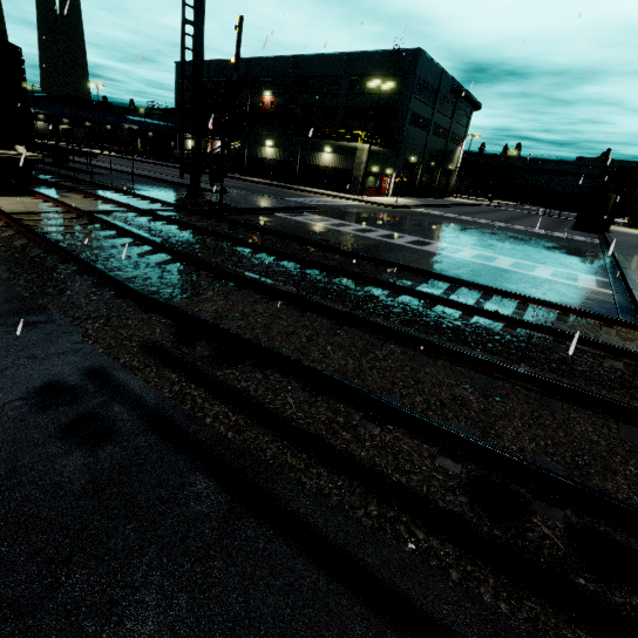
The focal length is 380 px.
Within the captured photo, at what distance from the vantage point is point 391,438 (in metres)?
3.91

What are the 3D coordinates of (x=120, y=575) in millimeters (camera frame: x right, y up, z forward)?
(-1321, -1693, 2461)

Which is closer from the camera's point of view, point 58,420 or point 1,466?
point 1,466

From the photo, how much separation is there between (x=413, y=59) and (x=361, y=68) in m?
6.15

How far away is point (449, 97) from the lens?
50.0m

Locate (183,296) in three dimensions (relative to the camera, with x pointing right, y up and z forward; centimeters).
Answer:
(-255, 44, 691)

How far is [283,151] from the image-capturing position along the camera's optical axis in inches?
1643

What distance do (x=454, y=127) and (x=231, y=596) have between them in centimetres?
6377

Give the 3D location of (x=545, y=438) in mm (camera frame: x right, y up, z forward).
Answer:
(2497, -1308, 4333)

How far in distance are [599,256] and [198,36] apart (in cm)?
2241

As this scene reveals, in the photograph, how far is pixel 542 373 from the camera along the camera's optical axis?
6052mm

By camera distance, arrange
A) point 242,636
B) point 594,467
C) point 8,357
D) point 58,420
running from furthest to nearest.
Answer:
point 8,357, point 594,467, point 58,420, point 242,636

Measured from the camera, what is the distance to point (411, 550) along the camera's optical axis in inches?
115

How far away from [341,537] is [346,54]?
5145cm

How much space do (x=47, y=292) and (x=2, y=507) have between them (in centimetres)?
466

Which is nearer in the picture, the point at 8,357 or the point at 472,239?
the point at 8,357

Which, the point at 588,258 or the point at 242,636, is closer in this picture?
the point at 242,636

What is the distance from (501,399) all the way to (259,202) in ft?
62.8

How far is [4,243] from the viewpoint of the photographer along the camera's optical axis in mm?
8194

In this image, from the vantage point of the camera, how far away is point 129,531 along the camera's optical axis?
2.74m

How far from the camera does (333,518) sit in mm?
3137

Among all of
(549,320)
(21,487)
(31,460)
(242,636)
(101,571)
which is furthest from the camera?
(549,320)

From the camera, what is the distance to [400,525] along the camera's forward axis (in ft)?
10.1
